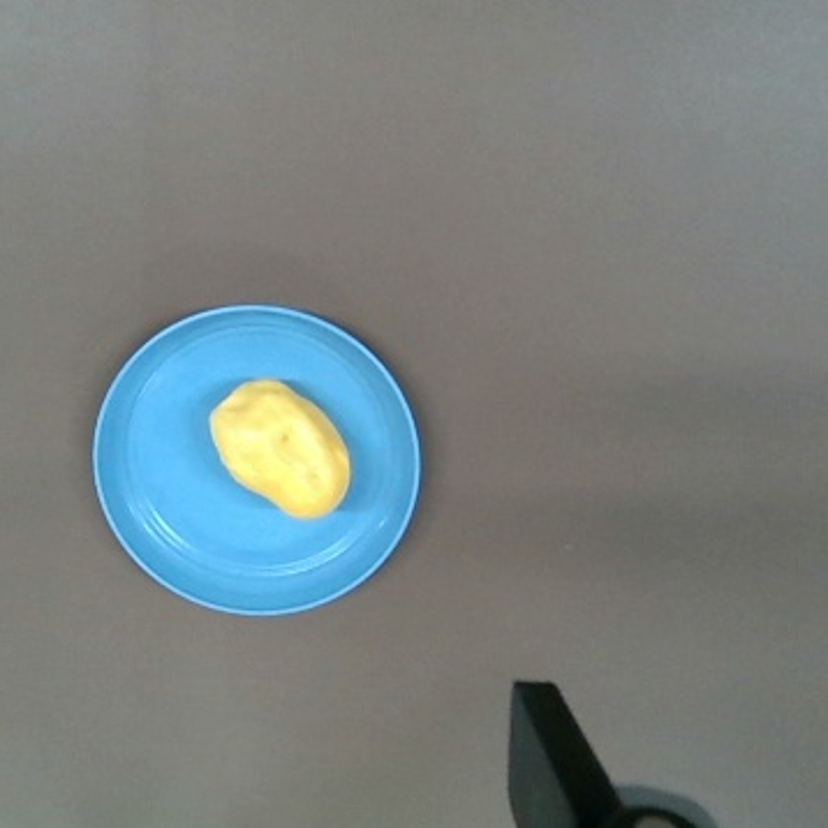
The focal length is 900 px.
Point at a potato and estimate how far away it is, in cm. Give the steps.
Pixel: (276, 440)
Opposite edges: (228, 395), (338, 505)
Size in pixels = √((338 - 228)² + (505 - 395)²) = 156 px
Real size ≈ 8.9 cm
Distance = focal length × real size / size in pixels = 900 × 8.9 / 156 = 51.3 cm
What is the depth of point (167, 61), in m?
0.512
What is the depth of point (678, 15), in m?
0.496
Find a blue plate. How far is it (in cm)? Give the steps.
Pixel: (195, 528)
Opposite edges: (95, 460), (419, 460)
Size in pixels = 419 - 95 = 324 px
Real size ≈ 19.8 cm
Distance = focal length × real size / size in pixels = 900 × 19.8 / 324 = 55.0 cm
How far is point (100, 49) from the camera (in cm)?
51.2
